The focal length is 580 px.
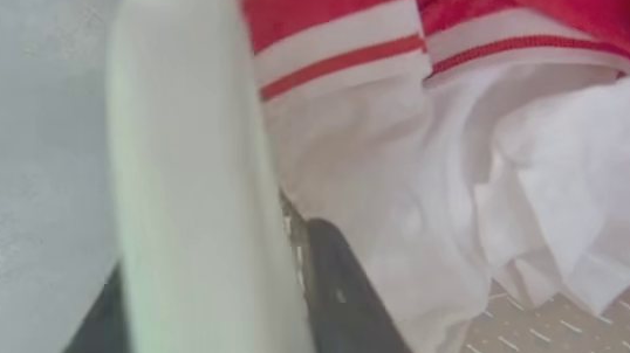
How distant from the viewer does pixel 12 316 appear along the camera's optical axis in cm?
20.0

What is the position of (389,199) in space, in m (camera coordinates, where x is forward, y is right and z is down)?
(0.172, 0.021, 0.007)

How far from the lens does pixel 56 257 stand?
0.200 m

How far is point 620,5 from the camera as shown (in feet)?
0.525

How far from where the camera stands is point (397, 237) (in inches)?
6.91

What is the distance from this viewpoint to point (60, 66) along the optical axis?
0.212 meters

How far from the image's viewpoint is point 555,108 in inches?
6.24

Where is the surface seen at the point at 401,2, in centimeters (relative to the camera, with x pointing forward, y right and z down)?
(16.0, 2.3, -4.7)

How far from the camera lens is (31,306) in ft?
0.658

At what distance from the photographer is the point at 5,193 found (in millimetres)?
197

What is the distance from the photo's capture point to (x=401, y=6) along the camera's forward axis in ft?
0.525

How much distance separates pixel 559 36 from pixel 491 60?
1.8cm

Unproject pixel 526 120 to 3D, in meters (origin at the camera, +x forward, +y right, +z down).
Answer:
(0.162, 0.056, -0.015)
